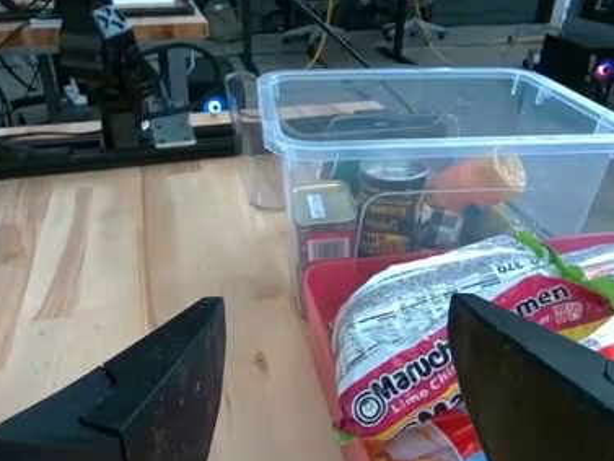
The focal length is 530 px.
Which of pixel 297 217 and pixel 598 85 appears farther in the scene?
pixel 598 85

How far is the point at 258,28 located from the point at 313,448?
15.468 feet

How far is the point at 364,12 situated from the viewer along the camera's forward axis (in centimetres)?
449.5

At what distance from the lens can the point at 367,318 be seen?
0.261 metres

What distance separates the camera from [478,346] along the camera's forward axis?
0.106 meters

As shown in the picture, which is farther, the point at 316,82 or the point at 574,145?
the point at 316,82

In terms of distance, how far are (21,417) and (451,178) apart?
0.318 m

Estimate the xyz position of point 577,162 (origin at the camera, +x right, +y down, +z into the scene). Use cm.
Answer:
(18.0, -4.5, 35.5)

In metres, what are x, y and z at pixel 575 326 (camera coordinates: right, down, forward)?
(0.126, 0.045, 0.249)

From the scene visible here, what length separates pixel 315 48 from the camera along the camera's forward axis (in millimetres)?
4415

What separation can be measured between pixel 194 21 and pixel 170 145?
2.330ft

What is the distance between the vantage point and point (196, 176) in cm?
64.1

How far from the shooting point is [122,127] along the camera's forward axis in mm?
640

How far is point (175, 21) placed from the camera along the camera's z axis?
1248 millimetres

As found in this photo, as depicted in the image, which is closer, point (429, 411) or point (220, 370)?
point (220, 370)

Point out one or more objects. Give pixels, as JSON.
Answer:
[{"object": "clear bin", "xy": [448, 150]}]

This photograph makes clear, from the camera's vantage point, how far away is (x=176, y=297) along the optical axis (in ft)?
1.422

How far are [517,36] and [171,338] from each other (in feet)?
16.805
